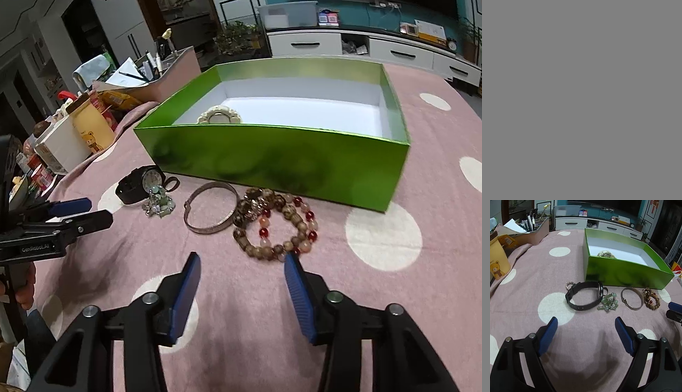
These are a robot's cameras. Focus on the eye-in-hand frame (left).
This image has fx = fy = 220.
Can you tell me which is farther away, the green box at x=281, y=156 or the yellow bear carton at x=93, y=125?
the yellow bear carton
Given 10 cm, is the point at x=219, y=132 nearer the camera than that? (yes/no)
no
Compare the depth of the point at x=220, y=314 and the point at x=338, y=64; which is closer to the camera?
the point at x=220, y=314
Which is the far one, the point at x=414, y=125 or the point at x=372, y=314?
the point at x=414, y=125
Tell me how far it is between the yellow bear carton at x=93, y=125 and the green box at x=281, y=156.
42 cm
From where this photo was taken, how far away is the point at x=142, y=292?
17 cm
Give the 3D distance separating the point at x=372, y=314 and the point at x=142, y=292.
18 cm
